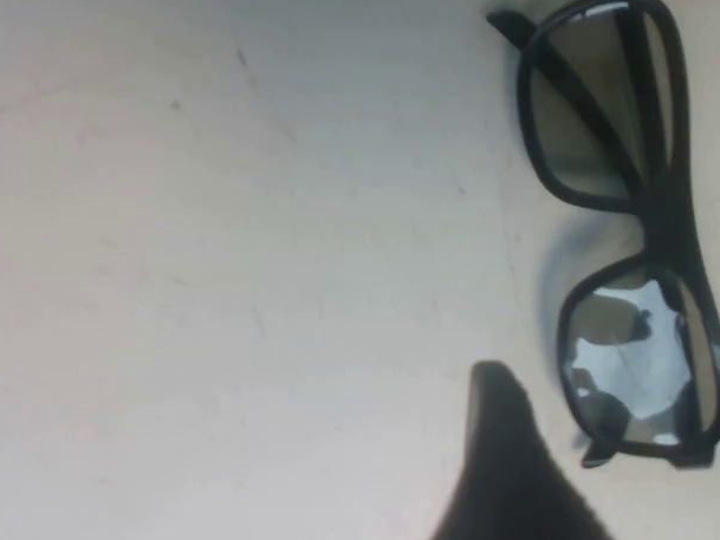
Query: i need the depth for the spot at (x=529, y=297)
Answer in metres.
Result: 0.242 m
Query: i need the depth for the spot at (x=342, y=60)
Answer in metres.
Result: 0.234 m
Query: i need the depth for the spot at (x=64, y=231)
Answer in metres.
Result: 0.236 m
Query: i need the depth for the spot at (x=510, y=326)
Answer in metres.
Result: 0.243 m
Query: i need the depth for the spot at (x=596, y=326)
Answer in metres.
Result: 0.236 m
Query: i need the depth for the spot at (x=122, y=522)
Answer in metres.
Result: 0.241 m
